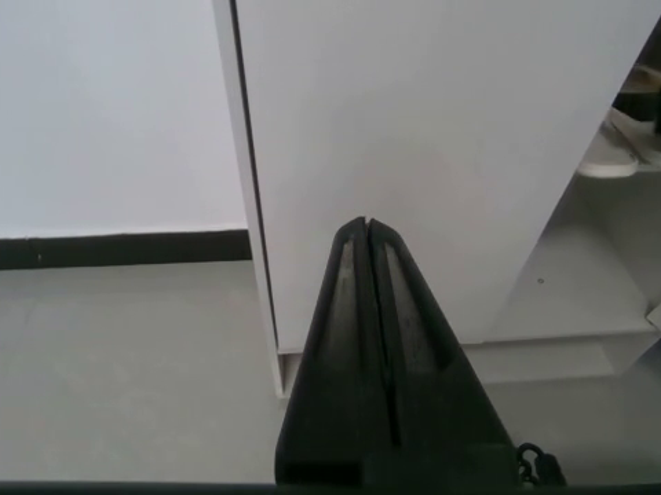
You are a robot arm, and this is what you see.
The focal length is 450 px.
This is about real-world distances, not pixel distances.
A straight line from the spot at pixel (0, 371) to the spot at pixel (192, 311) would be 0.21 metres long.
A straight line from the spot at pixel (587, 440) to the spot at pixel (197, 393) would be 0.42 metres long.
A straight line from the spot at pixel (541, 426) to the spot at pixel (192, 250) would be 0.45 metres long.
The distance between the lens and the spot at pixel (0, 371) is 0.49 metres.
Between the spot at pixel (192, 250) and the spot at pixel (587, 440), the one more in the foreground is the spot at pixel (587, 440).
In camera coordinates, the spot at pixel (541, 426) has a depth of 0.48 metres.
